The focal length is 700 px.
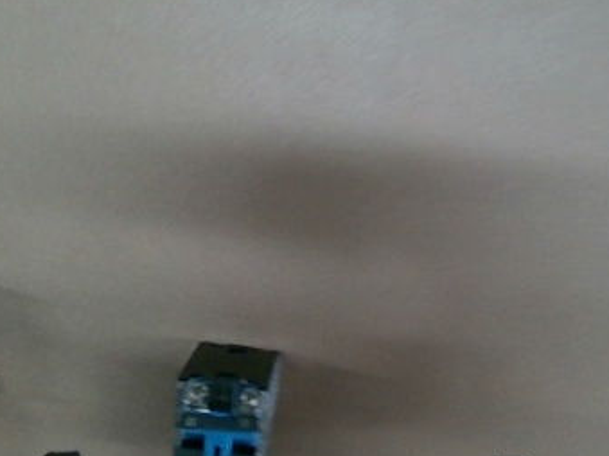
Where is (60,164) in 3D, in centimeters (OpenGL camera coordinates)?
(-8.5, 2.2, -24.6)

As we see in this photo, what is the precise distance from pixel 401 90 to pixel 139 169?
0.310 feet

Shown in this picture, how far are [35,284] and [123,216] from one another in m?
0.042

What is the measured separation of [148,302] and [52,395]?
53 millimetres

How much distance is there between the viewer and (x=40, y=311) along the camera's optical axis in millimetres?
258

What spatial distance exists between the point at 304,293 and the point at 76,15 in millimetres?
123

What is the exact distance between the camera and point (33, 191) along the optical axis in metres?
0.249

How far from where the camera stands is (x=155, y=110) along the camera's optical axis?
0.787 feet

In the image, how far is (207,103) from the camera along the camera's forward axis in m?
0.238

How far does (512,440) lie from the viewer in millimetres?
254

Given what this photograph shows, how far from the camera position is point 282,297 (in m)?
0.250

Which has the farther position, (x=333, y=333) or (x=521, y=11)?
(x=333, y=333)

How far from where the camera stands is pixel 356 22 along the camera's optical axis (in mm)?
229

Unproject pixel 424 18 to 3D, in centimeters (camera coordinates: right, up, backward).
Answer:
(4.0, 6.9, -22.7)

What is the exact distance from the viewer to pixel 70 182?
247 millimetres

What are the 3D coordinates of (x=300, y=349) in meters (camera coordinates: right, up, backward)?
(-0.001, -0.044, -0.253)

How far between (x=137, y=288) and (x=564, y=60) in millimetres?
168

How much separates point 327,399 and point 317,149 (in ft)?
0.301

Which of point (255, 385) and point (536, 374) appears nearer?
point (255, 385)

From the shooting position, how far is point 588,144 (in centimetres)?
23.1

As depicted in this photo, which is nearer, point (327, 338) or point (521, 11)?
point (521, 11)
